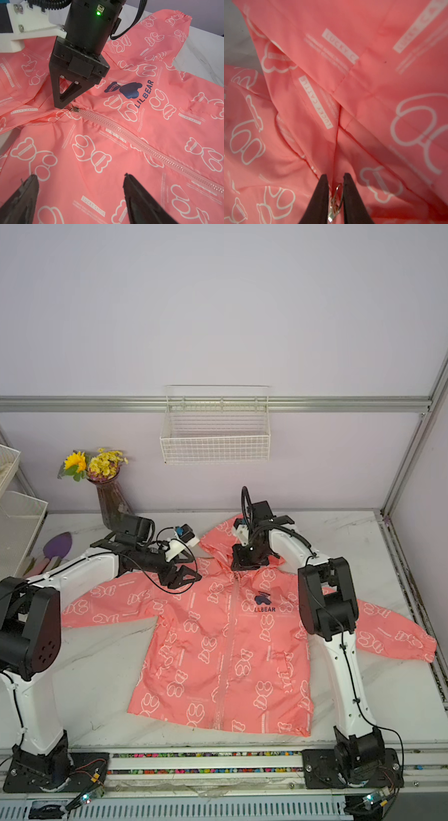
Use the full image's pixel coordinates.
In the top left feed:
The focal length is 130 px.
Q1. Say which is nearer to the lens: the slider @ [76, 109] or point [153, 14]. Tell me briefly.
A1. Looking at the slider @ [76, 109] and point [153, 14], the camera sits closer to the slider @ [76, 109].

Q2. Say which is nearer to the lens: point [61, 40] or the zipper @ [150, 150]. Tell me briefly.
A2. Looking at point [61, 40] and the zipper @ [150, 150], the camera sits closer to point [61, 40].

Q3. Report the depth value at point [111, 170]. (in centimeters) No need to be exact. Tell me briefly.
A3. The range from the camera to point [111, 170] is 20 cm.

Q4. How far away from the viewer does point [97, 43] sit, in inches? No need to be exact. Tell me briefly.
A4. Point [97, 43] lies at roughly 6 in from the camera.

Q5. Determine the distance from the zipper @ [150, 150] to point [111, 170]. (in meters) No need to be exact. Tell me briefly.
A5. The estimated distance from point [111, 170] to the zipper @ [150, 150] is 0.08 m.

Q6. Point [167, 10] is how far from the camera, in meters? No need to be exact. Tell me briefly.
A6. Point [167, 10] lies at roughly 0.52 m from the camera.

